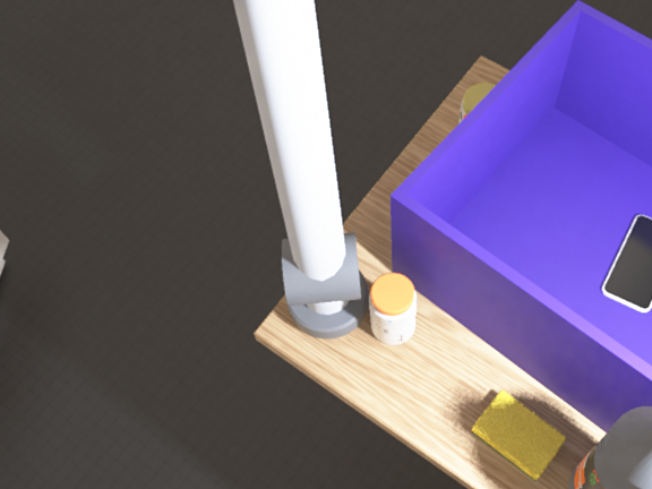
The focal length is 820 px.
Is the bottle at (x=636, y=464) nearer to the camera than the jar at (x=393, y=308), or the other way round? bottle
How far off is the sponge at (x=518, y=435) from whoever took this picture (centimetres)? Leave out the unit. 103.9
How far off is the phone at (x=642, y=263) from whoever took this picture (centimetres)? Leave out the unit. 114.9
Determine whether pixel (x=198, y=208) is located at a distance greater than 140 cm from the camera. Yes.
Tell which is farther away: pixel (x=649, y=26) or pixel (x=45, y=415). pixel (x=649, y=26)
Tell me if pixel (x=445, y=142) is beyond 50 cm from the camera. Yes.
